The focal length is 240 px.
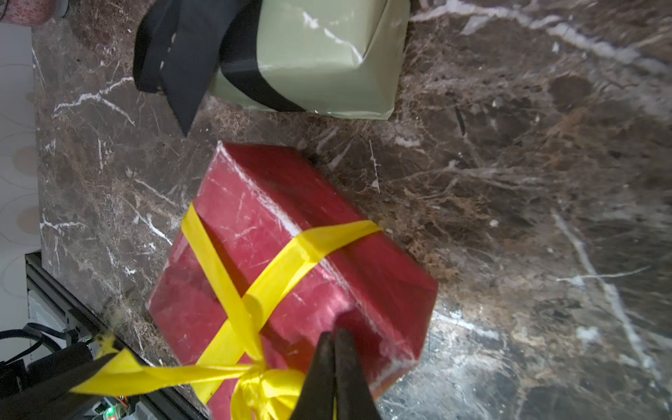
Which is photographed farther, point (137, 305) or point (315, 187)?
point (137, 305)

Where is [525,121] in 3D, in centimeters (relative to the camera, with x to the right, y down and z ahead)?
(10.3, -4.3, 12.7)

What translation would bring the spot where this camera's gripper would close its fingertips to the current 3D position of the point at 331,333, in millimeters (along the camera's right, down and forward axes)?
(-2, -5, -4)

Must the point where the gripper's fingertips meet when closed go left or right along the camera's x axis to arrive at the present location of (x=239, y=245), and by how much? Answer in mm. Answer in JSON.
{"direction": "left", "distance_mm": 49}

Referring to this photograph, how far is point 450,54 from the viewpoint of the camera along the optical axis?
0.455 ft

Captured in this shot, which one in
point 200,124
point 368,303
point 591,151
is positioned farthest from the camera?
point 200,124

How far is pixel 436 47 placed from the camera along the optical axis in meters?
0.141

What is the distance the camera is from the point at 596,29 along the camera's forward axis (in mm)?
113

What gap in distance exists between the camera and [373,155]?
0.534ft

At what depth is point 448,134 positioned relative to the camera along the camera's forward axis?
143mm

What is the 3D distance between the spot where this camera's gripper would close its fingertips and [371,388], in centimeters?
2.1

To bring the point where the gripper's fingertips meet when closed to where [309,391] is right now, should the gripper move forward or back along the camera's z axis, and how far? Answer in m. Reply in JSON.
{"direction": "back", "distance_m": 0.031}

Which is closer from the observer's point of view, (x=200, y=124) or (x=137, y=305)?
(x=200, y=124)

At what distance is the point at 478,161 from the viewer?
137 mm

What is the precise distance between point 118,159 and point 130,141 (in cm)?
3.6

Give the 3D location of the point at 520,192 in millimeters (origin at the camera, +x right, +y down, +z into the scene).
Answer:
(103, -8, 130)

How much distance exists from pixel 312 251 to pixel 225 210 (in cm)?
5.3

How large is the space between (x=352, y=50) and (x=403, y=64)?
0.241 feet

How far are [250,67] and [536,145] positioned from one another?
0.153 m

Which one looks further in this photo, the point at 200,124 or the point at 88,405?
the point at 200,124

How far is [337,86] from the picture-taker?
0.377ft

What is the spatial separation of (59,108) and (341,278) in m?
0.529

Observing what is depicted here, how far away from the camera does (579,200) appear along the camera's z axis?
0.120 m

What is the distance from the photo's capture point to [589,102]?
0.116 metres

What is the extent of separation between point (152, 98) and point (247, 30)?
8.91 inches

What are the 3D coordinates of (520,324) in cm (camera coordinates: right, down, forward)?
(10.8, 6.3, 13.5)

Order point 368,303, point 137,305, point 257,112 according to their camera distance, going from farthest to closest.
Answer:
point 137,305 → point 257,112 → point 368,303
